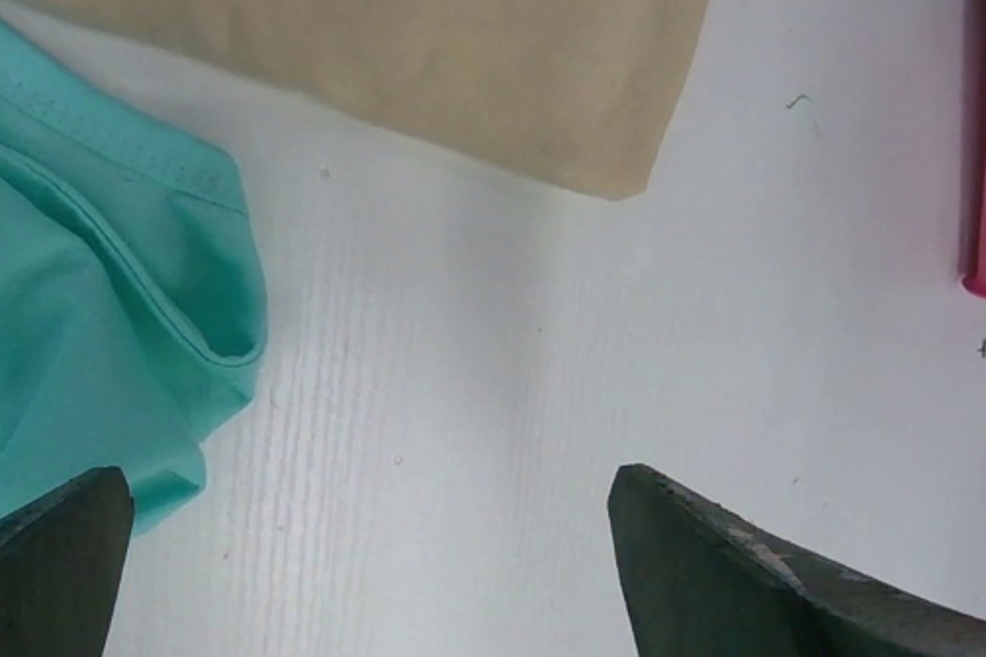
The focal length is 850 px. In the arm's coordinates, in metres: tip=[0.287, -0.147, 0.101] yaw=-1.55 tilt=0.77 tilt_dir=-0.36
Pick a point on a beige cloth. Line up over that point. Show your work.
Beige cloth: pixel (490, 26)
Where the gripper would land: (255, 392)
Gap right in the image ~ 0.059 m
Gap up in the image ~ 0.097 m
Image right, in the arm's axes = (cos(yaw), sin(yaw)) = (cos(-1.55), sin(-1.55)) = (0.021, -1.000)
Image up, in the arm's axes = (-sin(yaw), cos(yaw)) = (1.000, 0.021)
Move = gap right * image right + gap up * image up = 0.059 * (0.021, -1.000) + 0.097 * (1.000, 0.021) = (0.098, -0.057) m
Goal = tip + move = (0.287, -0.147) + (0.098, -0.057) = (0.385, -0.204) m
Length of the move = sqrt(0.098**2 + (-0.057)**2) = 0.113 m
Lined up before moving (within 0.02 m)? 0.113 >= 0.02, so no
